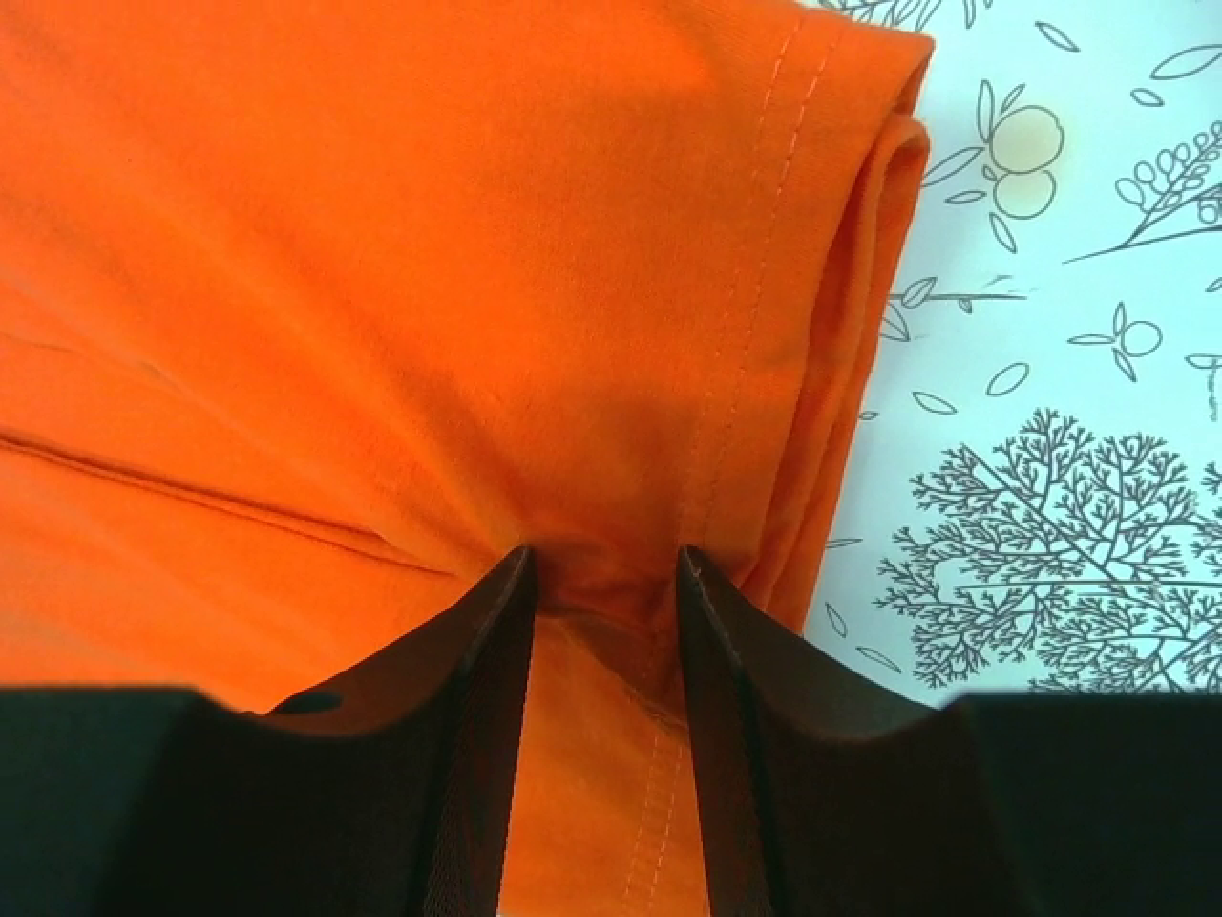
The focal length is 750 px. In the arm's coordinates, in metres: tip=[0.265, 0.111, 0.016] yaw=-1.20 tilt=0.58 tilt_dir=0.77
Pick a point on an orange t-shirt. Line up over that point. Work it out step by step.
Orange t-shirt: pixel (388, 295)
Spot straight below the gripper: (604, 563)
Gap right in the image ≈ -0.042 m
Gap up in the image ≈ 0.051 m
Image right, in the arm's axes = (cos(yaw), sin(yaw)) = (cos(-1.20), sin(-1.20)) = (0.362, -0.932)
Image up, in the arm's axes = (-sin(yaw), cos(yaw)) = (0.932, 0.362)
Move = gap right · image right + gap up · image up = -0.042 · (0.362, -0.932) + 0.051 · (0.932, 0.362) = (0.032, 0.058) m
New position = tip + move = (0.265, 0.111) + (0.032, 0.058) = (0.297, 0.169) m
Distance to move = √(0.032² + 0.058²) = 0.066 m
Already lined up (within 0.02 m)? 0.066 ≥ 0.02, so no
